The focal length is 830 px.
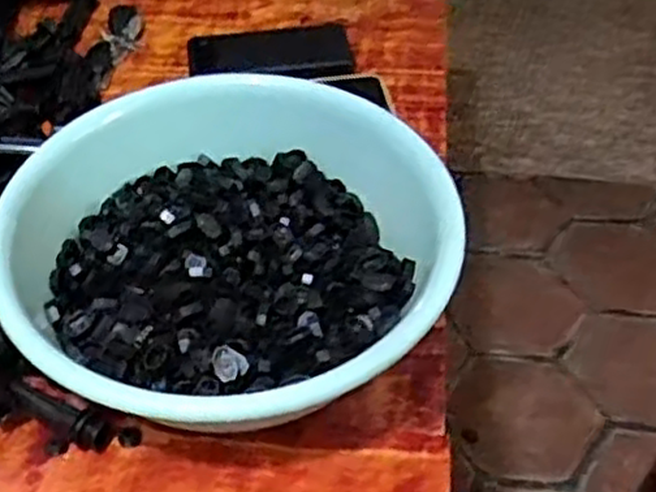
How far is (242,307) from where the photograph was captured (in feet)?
1.863

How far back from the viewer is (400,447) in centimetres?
53.1

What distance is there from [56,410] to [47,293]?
8.3 cm

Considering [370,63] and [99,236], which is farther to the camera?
[370,63]

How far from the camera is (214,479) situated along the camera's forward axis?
0.509 meters

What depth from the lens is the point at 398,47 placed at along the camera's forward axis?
32.43 inches

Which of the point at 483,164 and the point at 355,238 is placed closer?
the point at 355,238

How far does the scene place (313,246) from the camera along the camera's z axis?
602 mm

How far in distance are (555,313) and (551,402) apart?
17.9cm

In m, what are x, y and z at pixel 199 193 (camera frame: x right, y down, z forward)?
(-0.097, -0.040, 0.617)

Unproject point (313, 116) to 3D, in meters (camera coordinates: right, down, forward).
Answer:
(-0.012, -0.096, 0.616)

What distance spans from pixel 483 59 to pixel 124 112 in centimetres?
125.6

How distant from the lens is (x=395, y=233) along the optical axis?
59.4cm

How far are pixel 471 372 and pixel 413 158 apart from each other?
2.629ft

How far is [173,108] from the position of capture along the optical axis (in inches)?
23.95

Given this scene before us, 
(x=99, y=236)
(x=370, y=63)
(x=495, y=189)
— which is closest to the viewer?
(x=99, y=236)

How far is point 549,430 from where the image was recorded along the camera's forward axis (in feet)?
4.130

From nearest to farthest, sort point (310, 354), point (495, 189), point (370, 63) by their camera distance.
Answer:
point (310, 354), point (370, 63), point (495, 189)

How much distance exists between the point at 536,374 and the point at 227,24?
30.31 inches

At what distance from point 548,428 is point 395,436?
31.05 inches

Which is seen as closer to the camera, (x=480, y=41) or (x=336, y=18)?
(x=336, y=18)

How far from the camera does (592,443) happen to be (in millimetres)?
1246

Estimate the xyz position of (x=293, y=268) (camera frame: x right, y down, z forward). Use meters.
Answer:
(-0.025, 0.016, 0.598)
